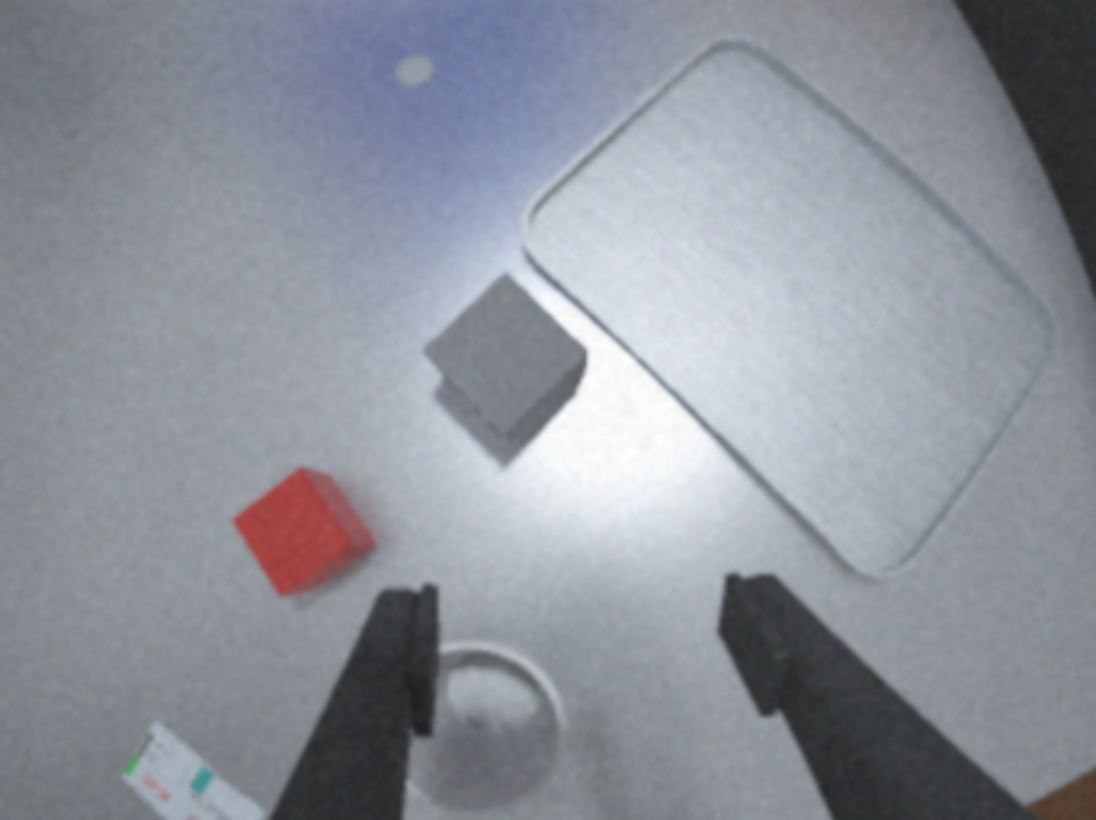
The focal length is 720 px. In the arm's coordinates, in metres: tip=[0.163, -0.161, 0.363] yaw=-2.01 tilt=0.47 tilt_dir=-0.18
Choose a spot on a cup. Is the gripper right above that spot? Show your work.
Cup: pixel (488, 731)
Where the gripper would land: (577, 553)
Error right in the picture ≈ -0.047 m
Error up in the picture ≈ -0.094 m
Picture right, in the arm's axes = (cos(yaw), sin(yaw)) = (cos(-2.01), sin(-2.01)) = (-0.425, -0.905)
Picture up, in the arm's axes = (-sin(yaw), cos(yaw)) = (0.905, -0.425)
Move = error right · picture right + error up · picture up = -0.047 · (-0.425, -0.905) + (-0.094) · (0.905, -0.425) = (-0.065, 0.082) m
Target = tip + move = (0.163, -0.161) + (-0.065, 0.082) = (0.098, -0.079) m
Distance to move = √((-0.065)² + 0.082²) = 0.105 m
Lined up (within 0.02 m)? 0.105 ≥ 0.02, so no
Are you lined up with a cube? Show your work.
Cube: pixel (511, 357)
Where the gripper would land: (577, 553)
Error right in the picture ≈ -0.028 m
Error up in the picture ≈ 0.092 m
Picture right, in the arm's axes = (cos(yaw), sin(yaw)) = (cos(-2.01), sin(-2.01)) = (-0.425, -0.905)
Picture up, in the arm's axes = (-sin(yaw), cos(yaw)) = (0.905, -0.425)
Move = error right · picture right + error up · picture up = -0.028 · (-0.425, -0.905) + 0.092 · (0.905, -0.425) = (0.095, -0.014) m
Target = tip + move = (0.163, -0.161) + (0.095, -0.014) = (0.258, -0.175) m
Distance to move = √(0.095² + (-0.014)²) = 0.096 m
Lined up (within 0.02 m)? 0.096 ≥ 0.02, so no
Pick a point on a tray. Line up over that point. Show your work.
Tray: pixel (799, 296)
Where the gripper would land: (577, 553)
Error right in the picture ≈ 0.129 m
Error up in the picture ≈ 0.135 m
Picture right, in the arm's axes = (cos(yaw), sin(yaw)) = (cos(-2.01), sin(-2.01)) = (-0.425, -0.905)
Picture up, in the arm's axes = (-sin(yaw), cos(yaw)) = (0.905, -0.425)
Move = error right · picture right + error up · picture up = 0.129 · (-0.425, -0.905) + 0.135 · (0.905, -0.425) = (0.067, -0.174) m
Target = tip + move = (0.163, -0.161) + (0.067, -0.174) = (0.230, -0.335) m
Distance to move = √(0.067² + (-0.174)²) = 0.186 m
Already lined up (within 0.02 m)? 0.186 ≥ 0.02, so no
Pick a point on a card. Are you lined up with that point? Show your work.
Card: pixel (190, 795)
Where the gripper would land: (577, 553)
Error right in the picture ≈ -0.226 m
Error up in the picture ≈ -0.154 m
Picture right, in the arm's axes = (cos(yaw), sin(yaw)) = (cos(-2.01), sin(-2.01)) = (-0.425, -0.905)
Picture up, in the arm's axes = (-sin(yaw), cos(yaw)) = (0.905, -0.425)
Move = error right · picture right + error up · picture up = -0.226 · (-0.425, -0.905) + (-0.154) · (0.905, -0.425) = (-0.043, 0.270) m
Target = tip + move = (0.163, -0.161) + (-0.043, 0.270) = (0.120, 0.109) m
Distance to move = √((-0.043)² + 0.270²) = 0.273 m
Lined up (within 0.02 m)? 0.273 ≥ 0.02, so no
